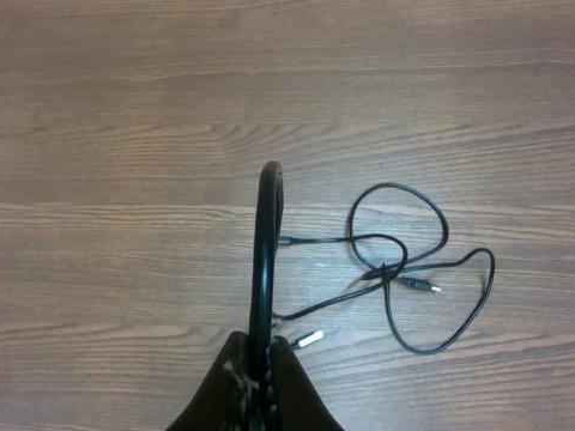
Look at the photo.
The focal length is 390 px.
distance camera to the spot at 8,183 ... 21.4 in
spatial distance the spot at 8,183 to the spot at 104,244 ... 7.2 in
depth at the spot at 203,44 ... 23.9 in
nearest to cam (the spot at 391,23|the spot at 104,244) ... The spot at 104,244
